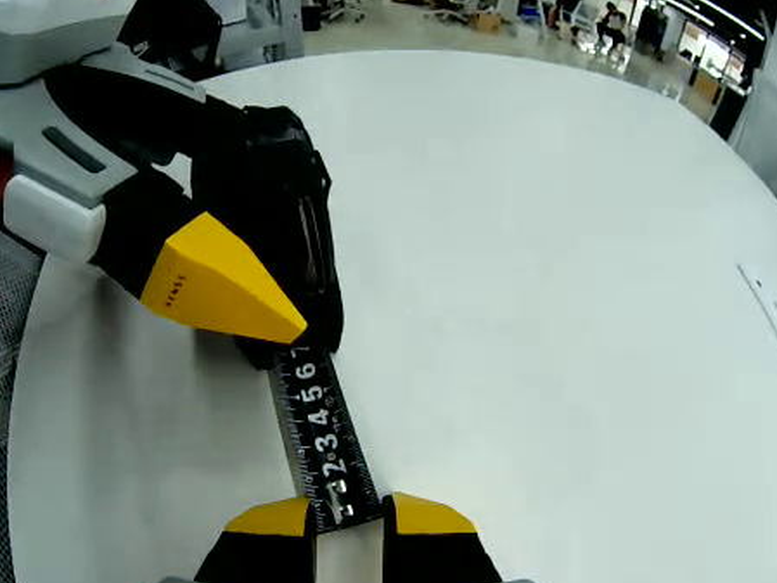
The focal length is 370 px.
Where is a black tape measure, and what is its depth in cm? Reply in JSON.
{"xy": [317, 428], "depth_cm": 11.9}
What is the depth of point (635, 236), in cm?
20.9
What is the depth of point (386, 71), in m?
0.349
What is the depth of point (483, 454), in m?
0.135
